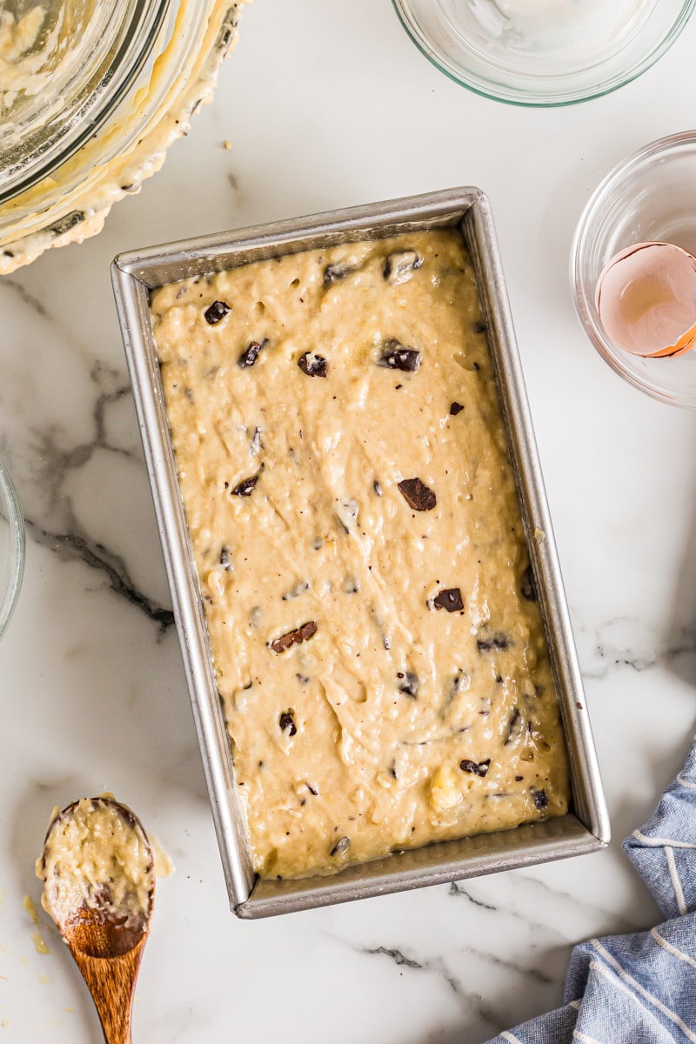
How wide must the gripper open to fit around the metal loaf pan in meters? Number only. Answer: 0.134
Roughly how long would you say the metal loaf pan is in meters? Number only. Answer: 0.238
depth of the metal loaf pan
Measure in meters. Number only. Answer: 0.514
